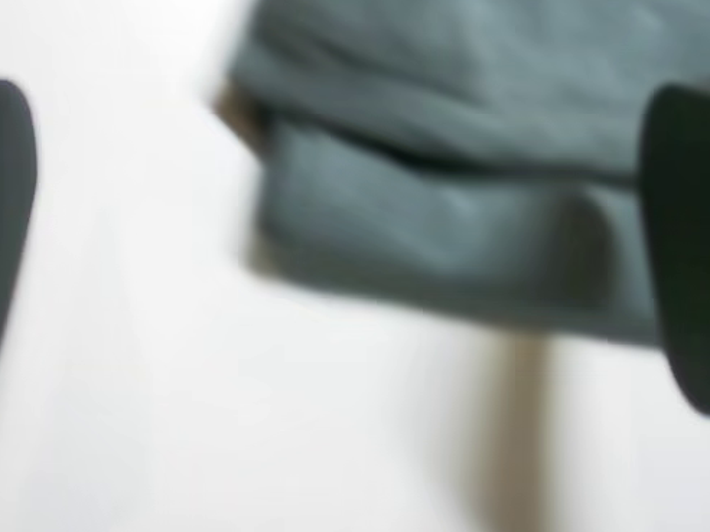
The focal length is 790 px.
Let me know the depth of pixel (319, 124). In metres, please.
Close to 0.13 metres.
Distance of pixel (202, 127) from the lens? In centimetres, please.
Looks like 13 centimetres.
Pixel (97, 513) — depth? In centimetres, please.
Close to 13 centimetres.
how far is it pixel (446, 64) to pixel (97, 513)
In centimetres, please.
Just about 9 centimetres.
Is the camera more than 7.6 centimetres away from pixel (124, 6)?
Yes
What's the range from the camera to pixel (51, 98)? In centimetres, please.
Pixel (51, 98) sits about 13 centimetres away.
